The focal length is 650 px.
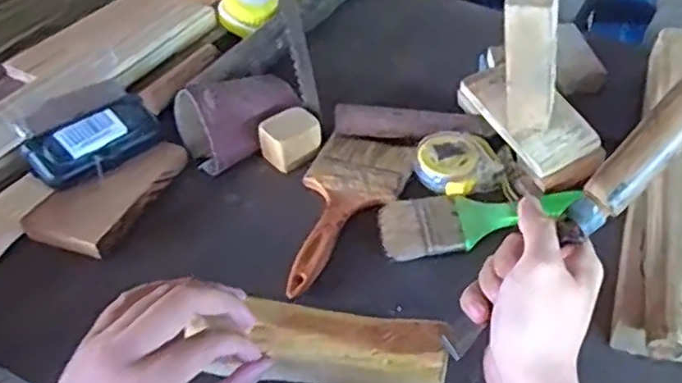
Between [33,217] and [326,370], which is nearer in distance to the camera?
[326,370]

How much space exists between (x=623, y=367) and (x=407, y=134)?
30.1cm

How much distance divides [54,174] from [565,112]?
448 mm

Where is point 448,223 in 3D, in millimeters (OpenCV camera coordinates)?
(92, 27, 549)

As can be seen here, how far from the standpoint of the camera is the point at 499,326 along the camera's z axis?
1.192 ft

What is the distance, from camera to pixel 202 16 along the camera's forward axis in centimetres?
79.3

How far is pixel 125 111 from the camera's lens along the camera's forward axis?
25.13 inches

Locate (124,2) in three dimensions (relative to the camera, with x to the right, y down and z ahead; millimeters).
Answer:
(-255, -225, 866)

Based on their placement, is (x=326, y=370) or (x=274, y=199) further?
(x=274, y=199)

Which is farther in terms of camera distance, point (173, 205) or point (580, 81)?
point (580, 81)

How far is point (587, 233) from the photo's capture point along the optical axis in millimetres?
395

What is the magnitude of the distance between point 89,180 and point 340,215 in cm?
22.2

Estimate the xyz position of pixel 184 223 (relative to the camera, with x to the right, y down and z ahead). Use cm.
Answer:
(-13.6, 3.0, 61.4)

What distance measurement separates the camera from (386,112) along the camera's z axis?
2.117ft

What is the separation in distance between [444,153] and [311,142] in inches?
5.01

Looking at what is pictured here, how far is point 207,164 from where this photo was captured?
25.00 inches

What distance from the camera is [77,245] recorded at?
1.855 feet

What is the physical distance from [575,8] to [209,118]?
19.69 inches

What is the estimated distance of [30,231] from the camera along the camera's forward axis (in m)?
0.589

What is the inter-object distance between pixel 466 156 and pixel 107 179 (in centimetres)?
31.6

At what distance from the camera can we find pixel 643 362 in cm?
44.9

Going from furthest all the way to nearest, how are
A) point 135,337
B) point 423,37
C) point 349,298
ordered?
point 423,37, point 349,298, point 135,337

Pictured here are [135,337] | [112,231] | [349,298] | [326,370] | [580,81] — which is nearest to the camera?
[135,337]
